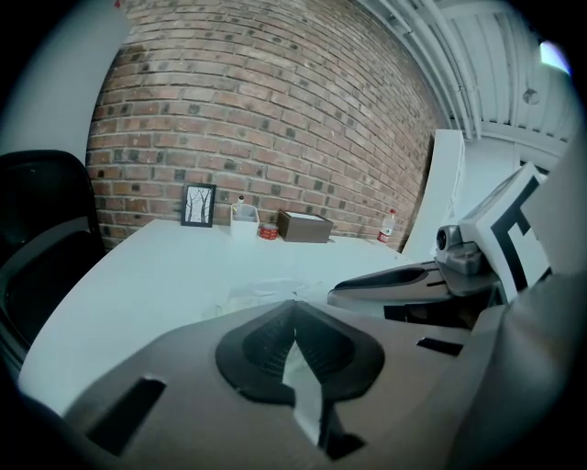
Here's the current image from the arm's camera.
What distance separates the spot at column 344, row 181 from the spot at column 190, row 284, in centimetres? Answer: 71.8 cm
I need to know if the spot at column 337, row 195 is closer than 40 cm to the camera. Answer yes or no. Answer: No
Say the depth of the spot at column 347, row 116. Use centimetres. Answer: 51.5 cm
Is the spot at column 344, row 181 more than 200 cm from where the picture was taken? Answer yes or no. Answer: No
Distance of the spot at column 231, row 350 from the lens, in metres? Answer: 0.043 m
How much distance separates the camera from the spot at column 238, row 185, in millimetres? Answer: 479 mm
